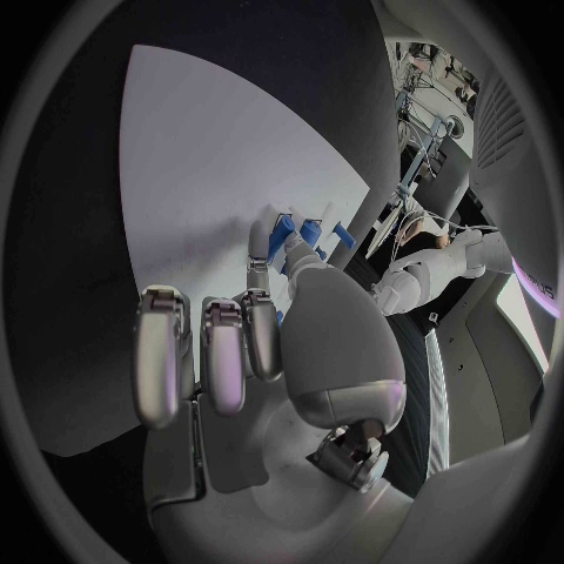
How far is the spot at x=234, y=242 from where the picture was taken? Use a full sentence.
From the viewpoint of this photo, the spot at x=234, y=242 is 137 millimetres away.

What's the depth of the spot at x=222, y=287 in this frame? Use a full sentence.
Relative to the camera, the spot at x=222, y=287 sits at a depth of 164 millimetres.

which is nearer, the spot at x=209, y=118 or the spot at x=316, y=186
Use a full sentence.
Depth-wise, of the spot at x=209, y=118 and the spot at x=316, y=186, the nearer is the spot at x=209, y=118.

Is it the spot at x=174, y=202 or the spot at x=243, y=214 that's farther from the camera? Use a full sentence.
Between the spot at x=174, y=202 and the spot at x=243, y=214, the object deeper in the scene is the spot at x=243, y=214.

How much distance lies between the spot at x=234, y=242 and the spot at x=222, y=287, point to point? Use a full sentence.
Measured in 3D, the distance from the spot at x=234, y=242 to the spot at x=222, y=287 is 47 millimetres.

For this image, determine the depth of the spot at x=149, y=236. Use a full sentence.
The distance between the camera and the spot at x=149, y=236 comes out to 77 millimetres.

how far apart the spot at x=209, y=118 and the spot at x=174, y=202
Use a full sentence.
Measured in 3D, the distance from the spot at x=209, y=118 to the spot at x=174, y=202 is 44 millimetres.

